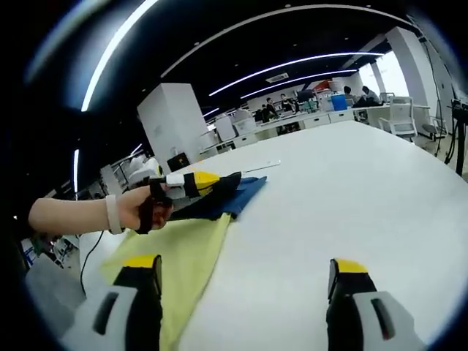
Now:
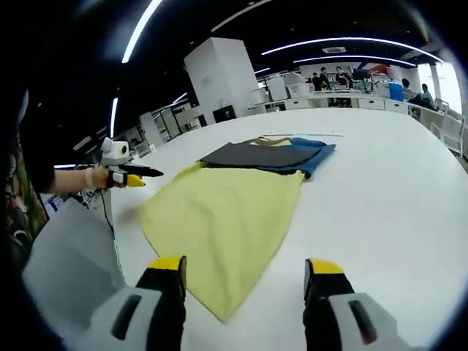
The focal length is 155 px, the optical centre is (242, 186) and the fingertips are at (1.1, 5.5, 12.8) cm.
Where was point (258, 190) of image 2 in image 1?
[190, 239]
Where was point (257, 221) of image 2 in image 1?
[187, 269]
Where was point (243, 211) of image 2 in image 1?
[176, 261]
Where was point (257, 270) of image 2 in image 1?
[187, 311]
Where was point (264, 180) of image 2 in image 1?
[195, 229]
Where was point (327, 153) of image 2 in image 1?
[258, 187]
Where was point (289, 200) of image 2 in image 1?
[214, 245]
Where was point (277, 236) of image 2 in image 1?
[202, 280]
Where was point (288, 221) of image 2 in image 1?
[213, 265]
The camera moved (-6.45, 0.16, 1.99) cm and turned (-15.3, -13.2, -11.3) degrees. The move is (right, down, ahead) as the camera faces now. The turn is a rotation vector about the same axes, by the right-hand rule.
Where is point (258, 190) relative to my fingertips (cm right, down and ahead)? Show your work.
Match in image 1: (190, 239)
Lens distortion: too large to triangulate
Estimated depth ≈ 25.3 cm
Right of the camera = (x - centre x) × depth / focal length = (258 - 242) × 25.3 / 155 = 2.6 cm
Down from the camera = (y - centre y) × depth / focal length = (190 - 186) × 25.3 / 155 = 0.7 cm
Offset = (right, down, depth) - fingertips = (2.6, 0.7, 25.3) - (1.1, 5.5, 12.8) = (1.5, -4.8, 12.5) cm
Between the fingers? no
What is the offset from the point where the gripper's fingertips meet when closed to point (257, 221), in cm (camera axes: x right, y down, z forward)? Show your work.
Match in image 1: (187, 269)
Lens distortion: too large to triangulate
Estimated depth ≈ 19.5 cm
Right of the camera ≈ 1.9 cm
Down from the camera ≈ 4.6 cm
Offset = (right, down, depth) - fingertips = (1.9, 4.6, 19.5) - (1.1, 5.5, 12.8) = (0.8, -0.9, 6.7) cm
Between the fingers? no
